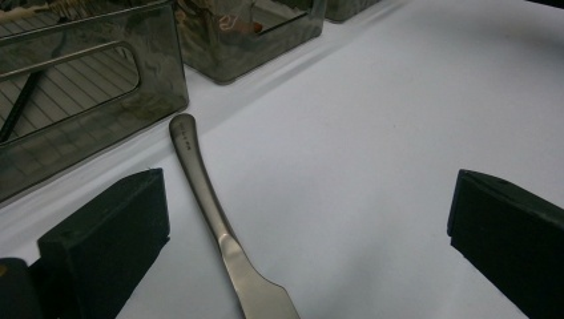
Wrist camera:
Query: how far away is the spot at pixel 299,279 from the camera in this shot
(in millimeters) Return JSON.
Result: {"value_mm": 136}
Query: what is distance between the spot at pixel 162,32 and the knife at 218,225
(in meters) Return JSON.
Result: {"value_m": 0.12}
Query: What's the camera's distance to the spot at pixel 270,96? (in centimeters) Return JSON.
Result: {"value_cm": 23}
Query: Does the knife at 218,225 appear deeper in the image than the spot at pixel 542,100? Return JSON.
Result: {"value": false}
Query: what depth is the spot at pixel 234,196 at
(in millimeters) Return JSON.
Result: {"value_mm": 166}
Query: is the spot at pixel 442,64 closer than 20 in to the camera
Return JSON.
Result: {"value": true}
